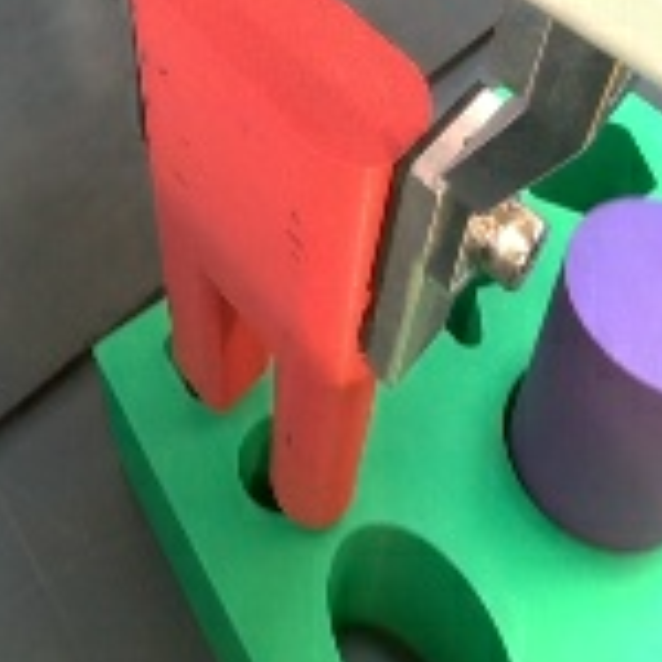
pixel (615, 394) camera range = 17 cm.
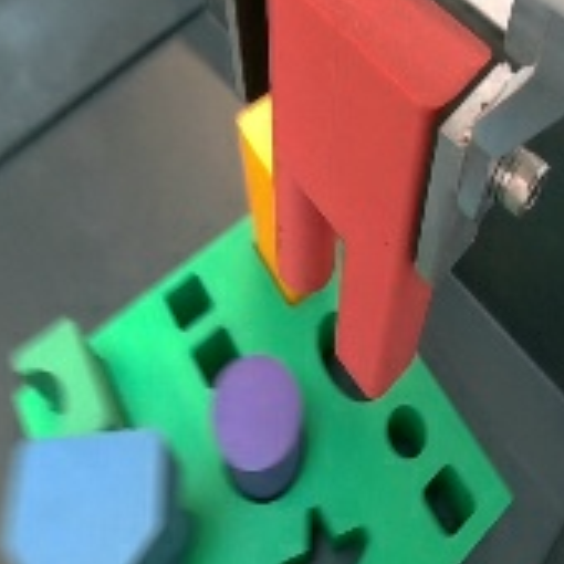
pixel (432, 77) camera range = 11 cm.
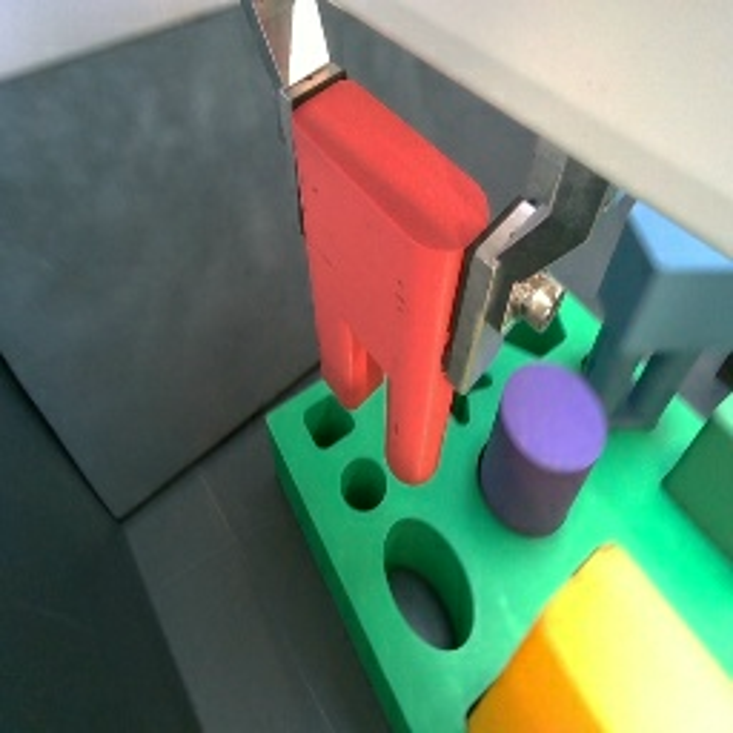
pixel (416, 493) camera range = 25 cm.
